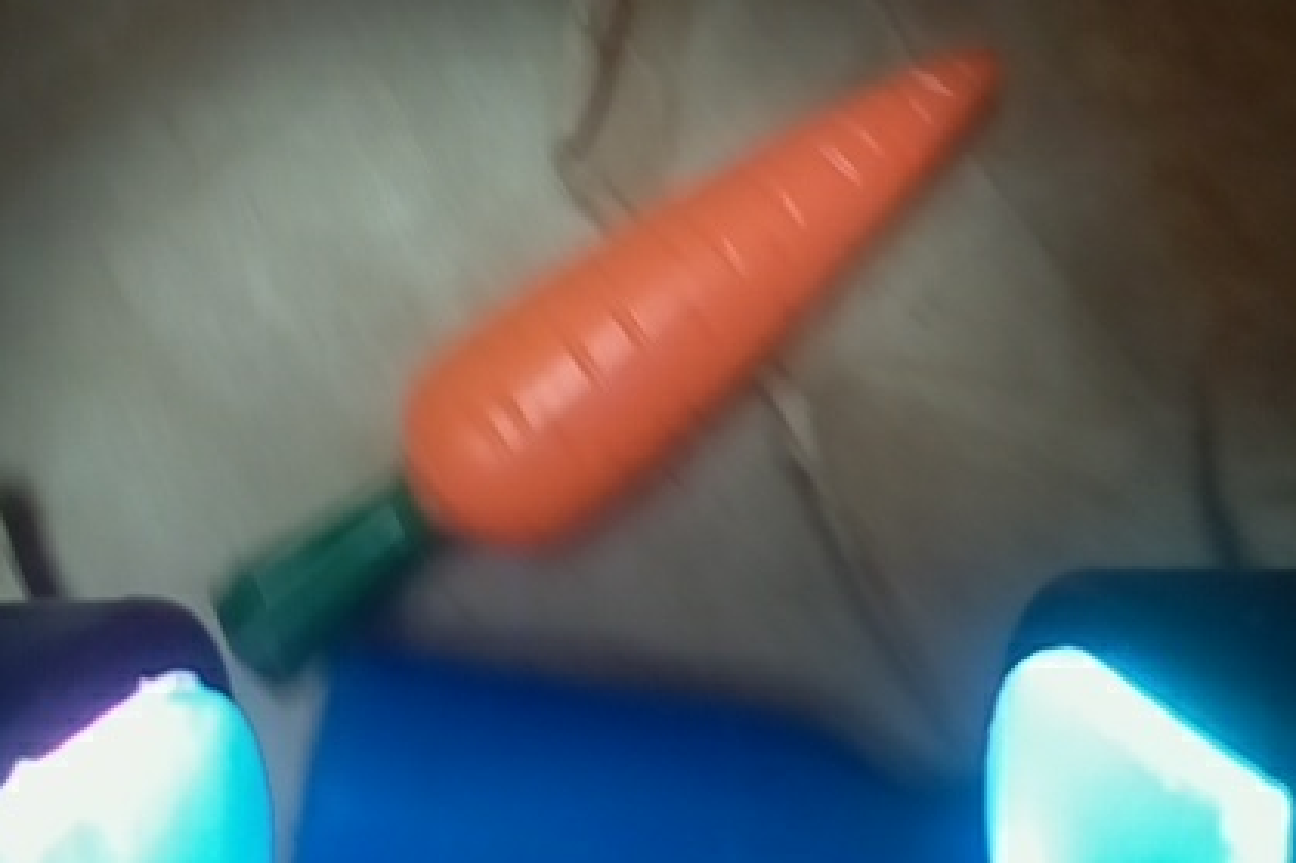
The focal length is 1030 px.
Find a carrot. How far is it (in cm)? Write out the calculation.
Pixel: (570, 391)
Opposite edges: (551, 274), (680, 440)
Size in the image = √((680 - 551)² + (440 - 274)²) = 210 px
Real size ≈ 2.7 cm
Depth = focal length × real size / size in the image = 1030 × 2.7 / 210 = 13.2 cm
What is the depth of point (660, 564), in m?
0.152
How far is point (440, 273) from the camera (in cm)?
14.8
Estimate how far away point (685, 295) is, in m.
0.129
